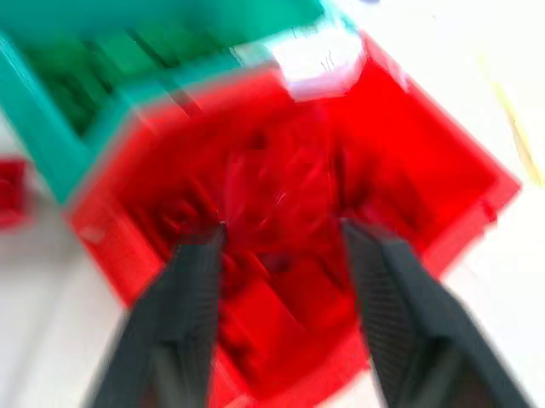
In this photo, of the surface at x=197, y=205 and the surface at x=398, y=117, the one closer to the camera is the surface at x=197, y=205.
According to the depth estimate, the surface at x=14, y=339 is 5.9 in from the camera.
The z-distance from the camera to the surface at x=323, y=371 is 4.2 in.
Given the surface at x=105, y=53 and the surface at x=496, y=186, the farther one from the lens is the surface at x=105, y=53.
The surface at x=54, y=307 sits 6.3 in from the camera.
